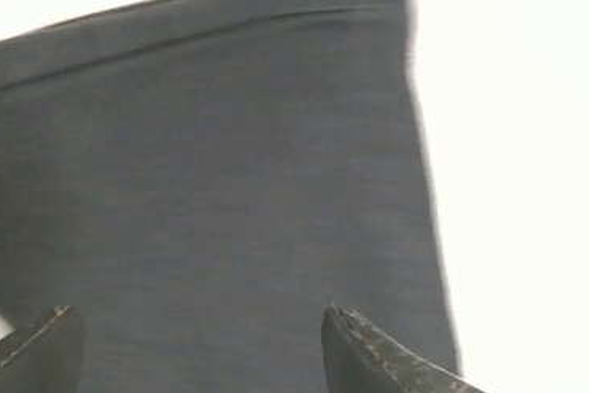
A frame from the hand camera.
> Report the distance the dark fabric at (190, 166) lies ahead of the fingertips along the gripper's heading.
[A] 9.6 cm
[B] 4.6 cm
A
